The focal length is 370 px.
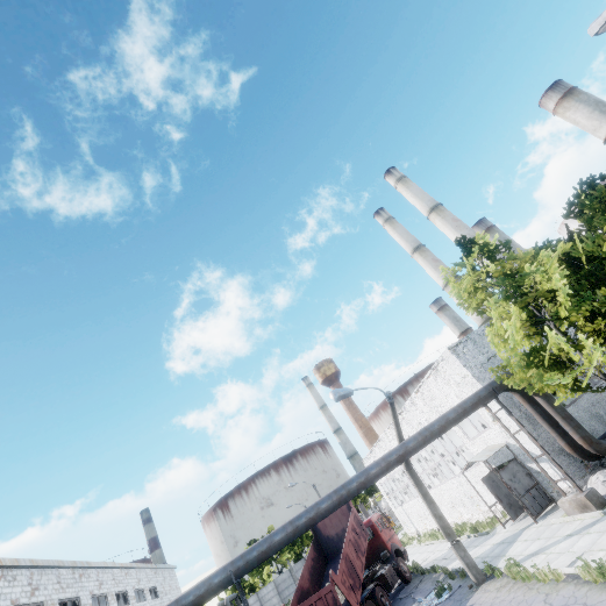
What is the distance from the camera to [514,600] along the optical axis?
12.3 metres

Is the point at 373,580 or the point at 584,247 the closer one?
the point at 584,247

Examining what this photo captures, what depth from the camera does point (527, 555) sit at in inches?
586

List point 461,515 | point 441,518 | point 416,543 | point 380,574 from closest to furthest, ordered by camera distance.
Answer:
1. point 441,518
2. point 380,574
3. point 461,515
4. point 416,543

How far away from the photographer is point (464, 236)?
14.8 meters

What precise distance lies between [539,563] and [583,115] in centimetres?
8035

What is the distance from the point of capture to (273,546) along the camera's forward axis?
13.1m

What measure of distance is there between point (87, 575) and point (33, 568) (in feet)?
23.3

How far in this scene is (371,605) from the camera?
18418 mm

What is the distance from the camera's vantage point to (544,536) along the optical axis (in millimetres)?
15391

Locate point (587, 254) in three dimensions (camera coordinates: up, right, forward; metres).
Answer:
(1.90, 10.66, 14.04)

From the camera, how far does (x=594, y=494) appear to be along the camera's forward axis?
14322mm

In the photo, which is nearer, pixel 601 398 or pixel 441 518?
pixel 441 518

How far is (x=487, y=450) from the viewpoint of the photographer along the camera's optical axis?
19740 millimetres

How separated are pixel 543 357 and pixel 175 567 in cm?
5210

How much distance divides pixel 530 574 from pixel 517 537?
542 cm

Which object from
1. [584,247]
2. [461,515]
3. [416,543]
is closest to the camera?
[584,247]

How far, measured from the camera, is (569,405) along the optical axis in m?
18.7

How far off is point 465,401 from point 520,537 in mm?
6620

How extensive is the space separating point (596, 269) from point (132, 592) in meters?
40.0

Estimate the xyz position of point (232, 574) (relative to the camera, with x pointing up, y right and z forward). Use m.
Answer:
(-8.57, -2.28, 12.47)

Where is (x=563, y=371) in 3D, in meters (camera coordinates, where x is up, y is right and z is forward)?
(-2.21, 8.64, 12.72)
